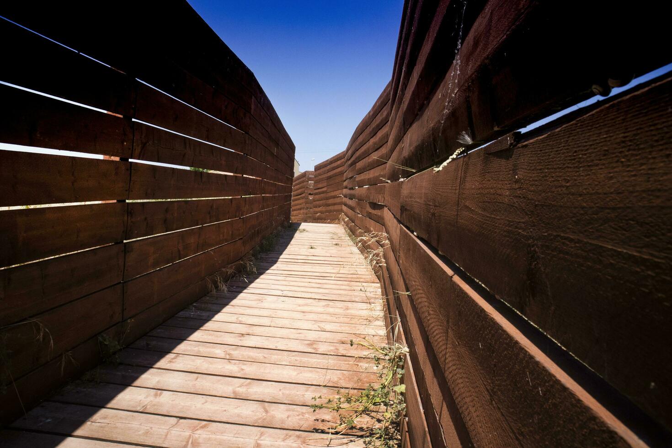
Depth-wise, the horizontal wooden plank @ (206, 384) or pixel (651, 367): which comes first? pixel (651, 367)
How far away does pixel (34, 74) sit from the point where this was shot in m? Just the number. 1.58
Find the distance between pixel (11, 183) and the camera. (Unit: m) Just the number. 1.54
